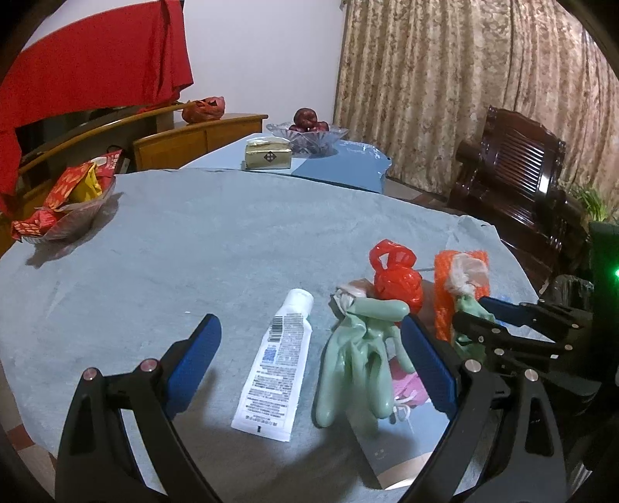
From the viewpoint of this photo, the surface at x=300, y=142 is 25.6 inches away.
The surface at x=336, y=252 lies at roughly 12.2 inches from the camera.
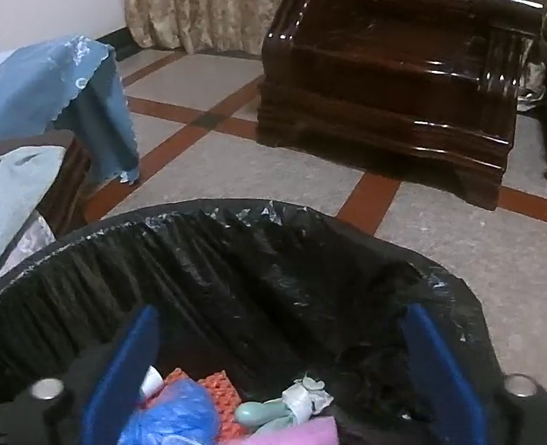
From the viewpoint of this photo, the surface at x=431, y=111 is 40.0 inches away.
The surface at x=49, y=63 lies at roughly 31.8 inches from the camera.
